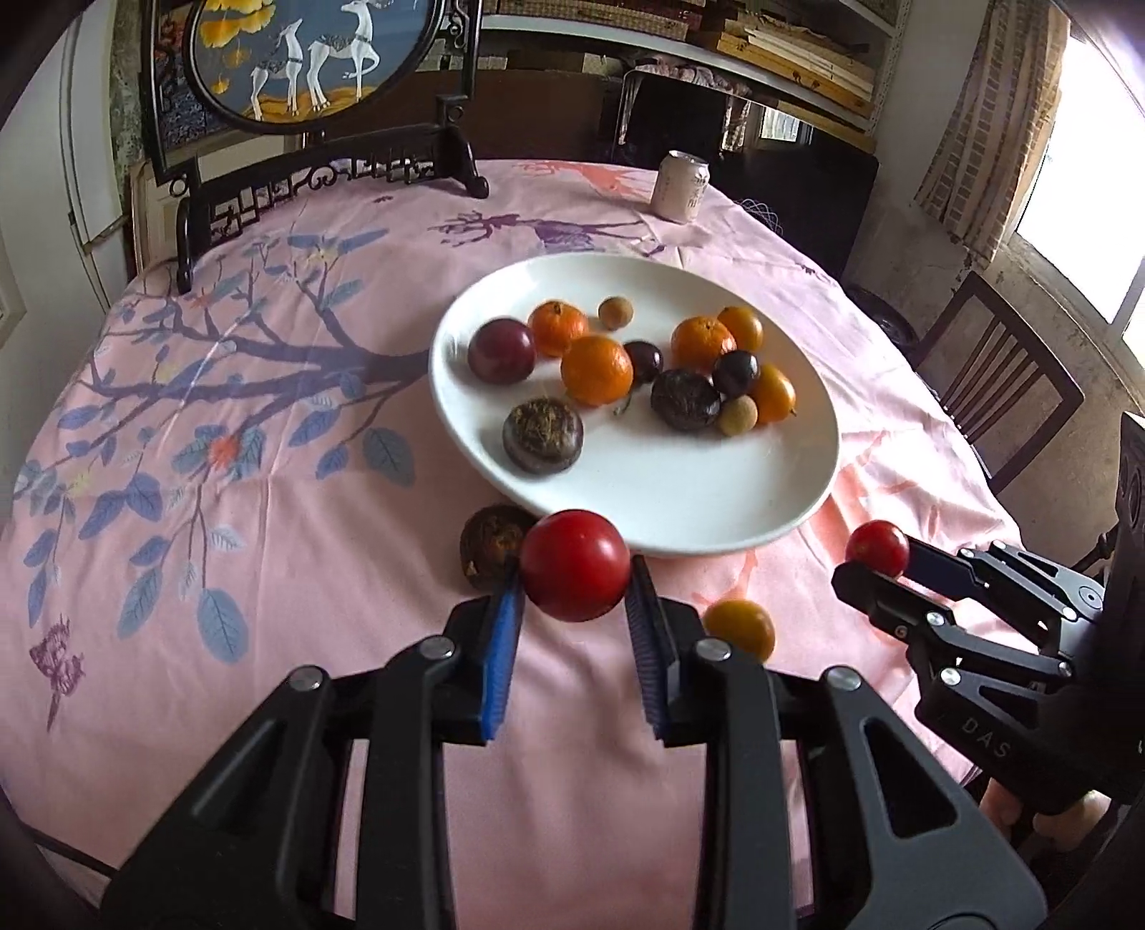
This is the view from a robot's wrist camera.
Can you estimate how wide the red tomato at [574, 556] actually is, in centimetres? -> 3 centimetres
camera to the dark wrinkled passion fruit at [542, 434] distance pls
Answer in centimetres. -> 21 centimetres
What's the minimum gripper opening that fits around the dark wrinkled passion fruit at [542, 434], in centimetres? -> 4 centimetres
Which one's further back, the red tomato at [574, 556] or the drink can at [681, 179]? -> The drink can
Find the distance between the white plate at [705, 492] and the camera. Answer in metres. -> 0.23 metres
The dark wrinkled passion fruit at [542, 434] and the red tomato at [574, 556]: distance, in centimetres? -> 11 centimetres
